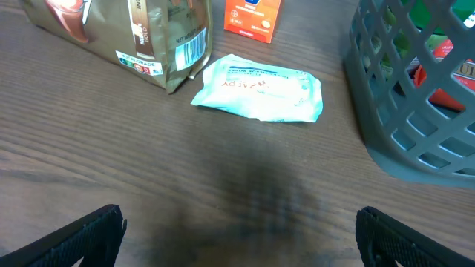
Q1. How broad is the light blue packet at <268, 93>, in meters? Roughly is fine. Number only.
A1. 0.06

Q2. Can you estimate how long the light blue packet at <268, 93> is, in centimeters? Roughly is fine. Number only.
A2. 13

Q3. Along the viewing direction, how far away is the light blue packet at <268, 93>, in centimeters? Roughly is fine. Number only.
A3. 23

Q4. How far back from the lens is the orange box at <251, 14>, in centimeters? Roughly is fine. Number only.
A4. 30

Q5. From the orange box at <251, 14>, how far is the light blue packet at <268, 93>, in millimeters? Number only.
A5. 130

